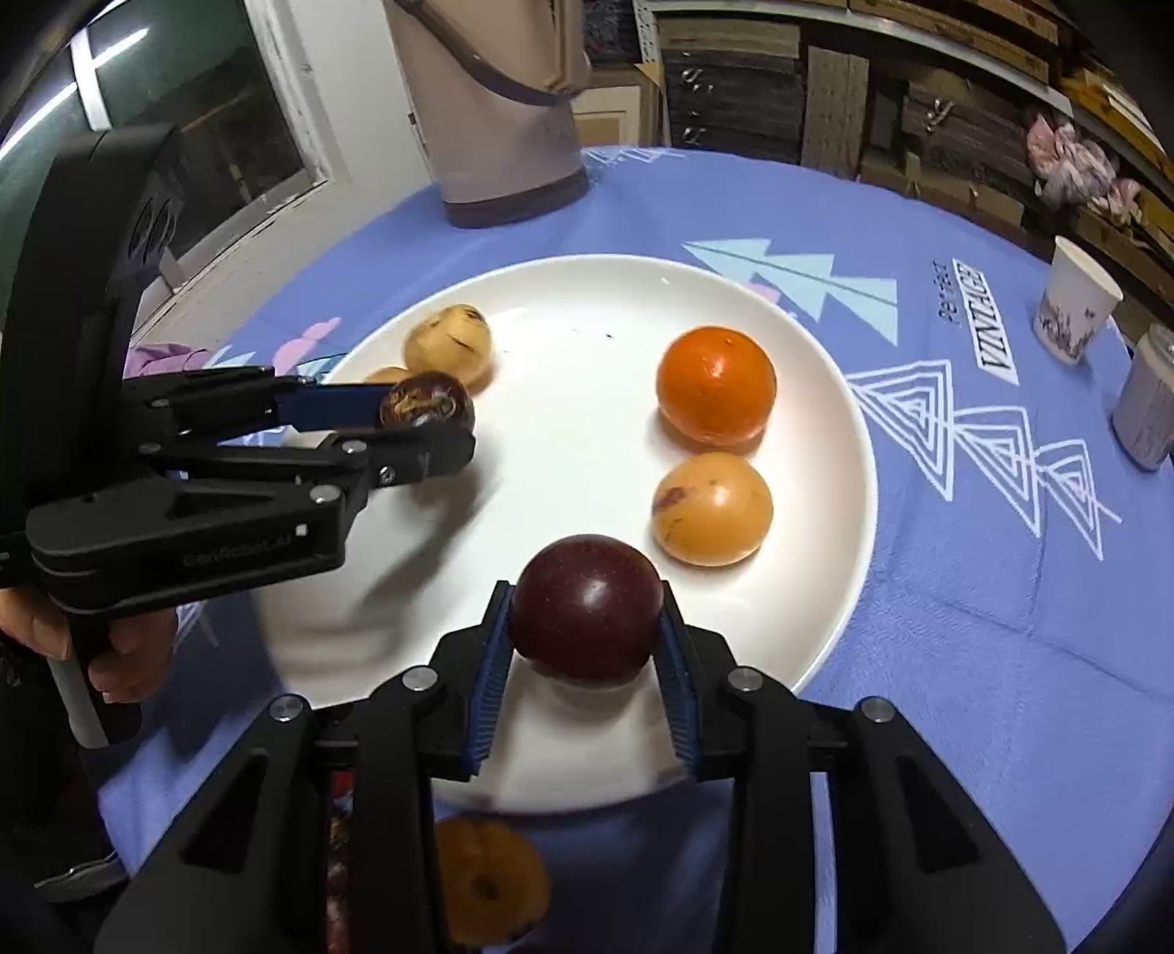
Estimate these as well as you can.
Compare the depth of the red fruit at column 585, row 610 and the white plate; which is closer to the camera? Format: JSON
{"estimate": "red fruit"}

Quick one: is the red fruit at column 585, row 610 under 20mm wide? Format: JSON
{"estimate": false}

